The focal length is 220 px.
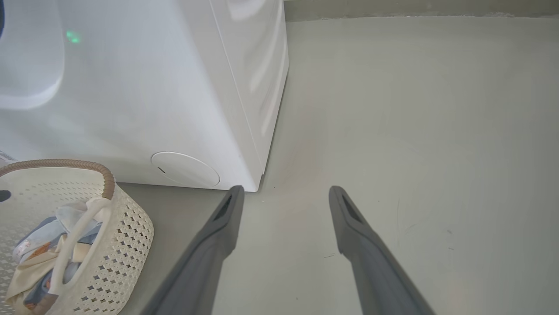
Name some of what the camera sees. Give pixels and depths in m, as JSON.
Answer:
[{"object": "basket", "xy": [122, 227], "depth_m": 0.291}]

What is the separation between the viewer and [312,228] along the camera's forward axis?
339 millimetres

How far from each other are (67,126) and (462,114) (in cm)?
67.9

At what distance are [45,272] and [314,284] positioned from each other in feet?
1.227

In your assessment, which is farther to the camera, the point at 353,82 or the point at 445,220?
the point at 353,82

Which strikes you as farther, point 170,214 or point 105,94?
point 170,214

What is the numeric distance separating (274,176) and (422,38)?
0.605 metres

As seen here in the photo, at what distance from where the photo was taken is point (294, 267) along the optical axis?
310mm

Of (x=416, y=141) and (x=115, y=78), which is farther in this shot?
(x=416, y=141)

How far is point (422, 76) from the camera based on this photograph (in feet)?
1.693

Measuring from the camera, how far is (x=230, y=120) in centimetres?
24.3

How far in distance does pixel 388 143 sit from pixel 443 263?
8.39 inches

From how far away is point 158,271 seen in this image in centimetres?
33.4

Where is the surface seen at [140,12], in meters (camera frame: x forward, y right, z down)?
(0.149, -0.097, -0.102)

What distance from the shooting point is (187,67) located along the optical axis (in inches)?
7.14

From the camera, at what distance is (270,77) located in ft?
1.347

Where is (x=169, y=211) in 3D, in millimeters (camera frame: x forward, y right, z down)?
(393, -197, 100)

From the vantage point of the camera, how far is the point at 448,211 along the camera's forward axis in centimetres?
32.3
